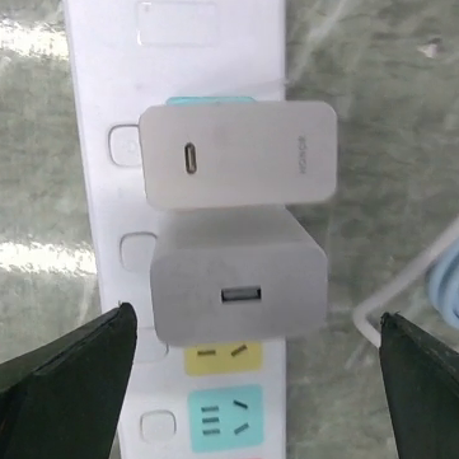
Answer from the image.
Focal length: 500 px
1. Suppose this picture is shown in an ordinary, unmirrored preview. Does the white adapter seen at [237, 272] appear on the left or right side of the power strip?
Right.
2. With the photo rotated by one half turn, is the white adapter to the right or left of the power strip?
Left.
